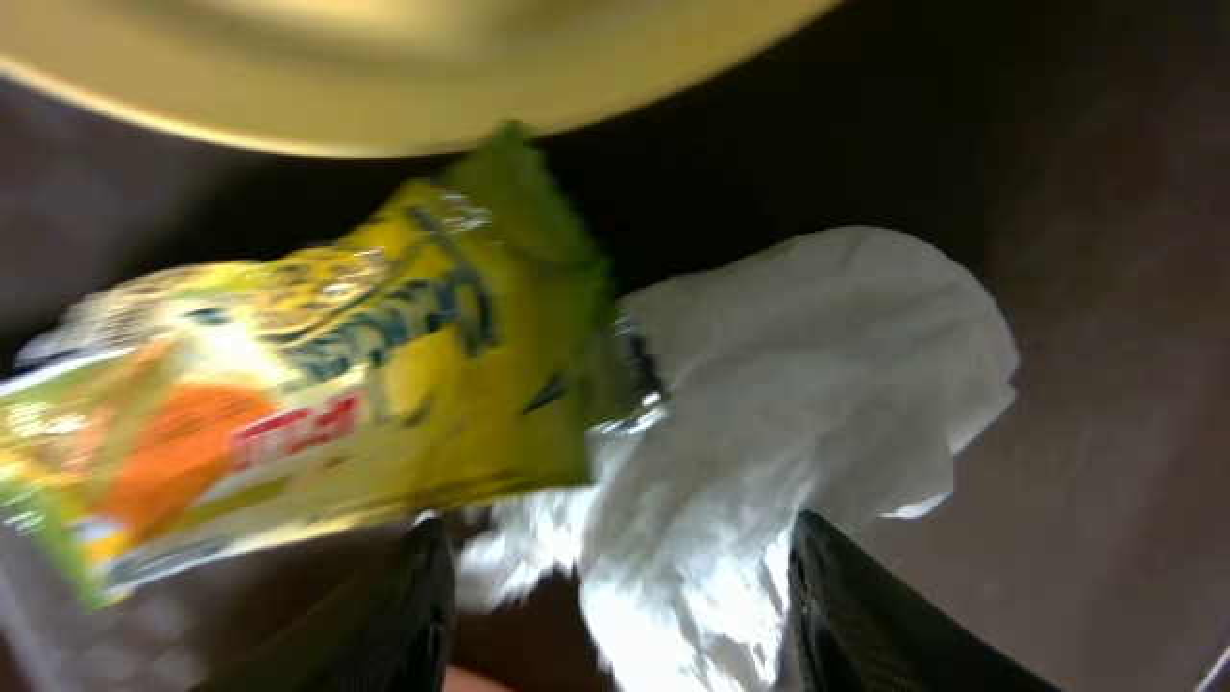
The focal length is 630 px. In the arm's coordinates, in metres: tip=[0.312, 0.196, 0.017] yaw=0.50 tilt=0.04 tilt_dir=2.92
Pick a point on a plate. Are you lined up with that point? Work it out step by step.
Plate: pixel (321, 77)
Going straight down, the gripper lands at: (609, 552)
Gap right in the picture: about -0.040 m
Gap up in the picture: about 0.069 m
Picture right, in the arm's axes = (cos(yaw), sin(yaw)) = (cos(0.50), sin(0.50)) = (0.878, 0.479)
Picture up, in the arm's axes = (-sin(yaw), cos(yaw)) = (-0.479, 0.878)
Move = gap right * picture right + gap up * picture up = -0.040 * (0.878, 0.479) + 0.069 * (-0.479, 0.878) = (-0.068, 0.041) m
Goal = tip + move = (0.312, 0.196) + (-0.068, 0.041) = (0.244, 0.237) m
Distance to move = sqrt((-0.068)^2 + 0.041^2) = 0.079 m
Lined up (within 0.02 m)? 0.079 >= 0.02, so no
